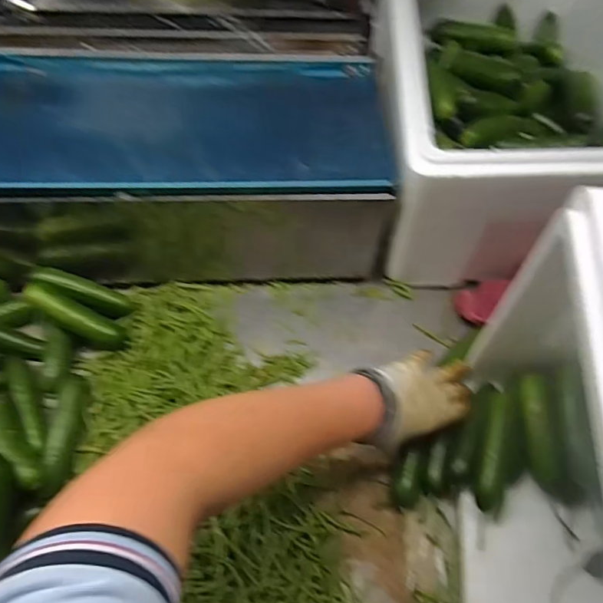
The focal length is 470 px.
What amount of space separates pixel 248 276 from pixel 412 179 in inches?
9.49

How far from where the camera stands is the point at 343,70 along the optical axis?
58.9 cm

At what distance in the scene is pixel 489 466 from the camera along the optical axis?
0.438m

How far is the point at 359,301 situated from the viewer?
0.617 m

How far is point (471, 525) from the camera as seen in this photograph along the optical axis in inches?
17.13

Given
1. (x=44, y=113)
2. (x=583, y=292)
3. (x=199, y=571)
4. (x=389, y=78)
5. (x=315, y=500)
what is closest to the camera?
(x=583, y=292)

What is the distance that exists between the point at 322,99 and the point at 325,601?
0.527m

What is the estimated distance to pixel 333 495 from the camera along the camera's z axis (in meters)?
0.469

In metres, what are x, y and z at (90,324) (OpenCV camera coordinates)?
(-0.229, 0.028, 0.518)

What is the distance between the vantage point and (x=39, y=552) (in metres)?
0.190

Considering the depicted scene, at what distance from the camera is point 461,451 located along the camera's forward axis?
0.471 m

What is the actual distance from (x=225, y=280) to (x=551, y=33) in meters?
0.614

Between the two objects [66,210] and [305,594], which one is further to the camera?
[66,210]

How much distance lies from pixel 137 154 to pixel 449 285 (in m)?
0.405

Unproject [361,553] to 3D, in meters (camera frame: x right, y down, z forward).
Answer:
(0.061, 0.255, 0.445)

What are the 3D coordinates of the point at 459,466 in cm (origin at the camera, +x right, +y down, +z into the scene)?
(16.0, 16.8, 45.8)

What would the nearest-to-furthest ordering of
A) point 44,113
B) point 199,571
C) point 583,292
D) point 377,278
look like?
point 583,292 → point 199,571 → point 44,113 → point 377,278

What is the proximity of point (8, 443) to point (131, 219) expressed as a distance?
1.034 feet

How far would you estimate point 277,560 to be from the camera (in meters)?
0.414

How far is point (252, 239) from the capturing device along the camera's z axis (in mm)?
673

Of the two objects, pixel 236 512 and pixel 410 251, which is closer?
pixel 236 512

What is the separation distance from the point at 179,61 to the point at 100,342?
328 mm

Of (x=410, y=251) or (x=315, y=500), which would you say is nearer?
(x=315, y=500)
